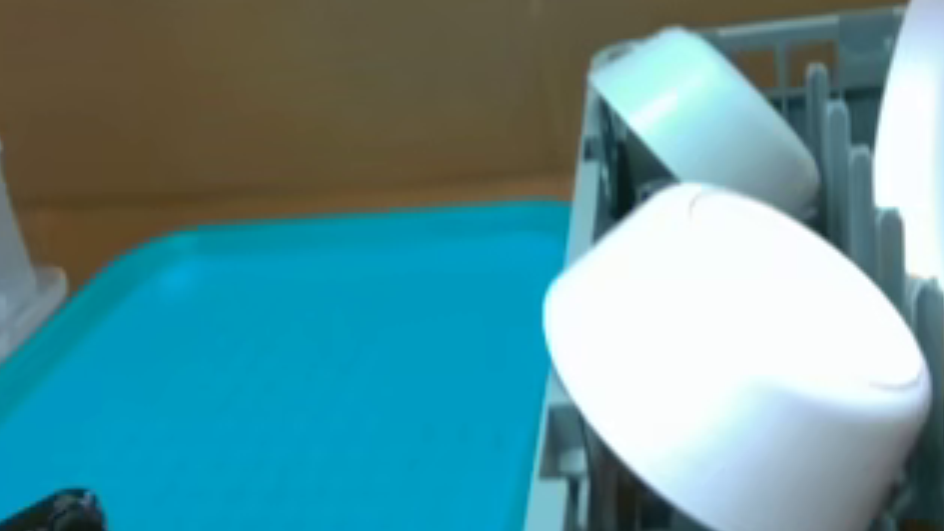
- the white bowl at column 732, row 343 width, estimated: 103mm
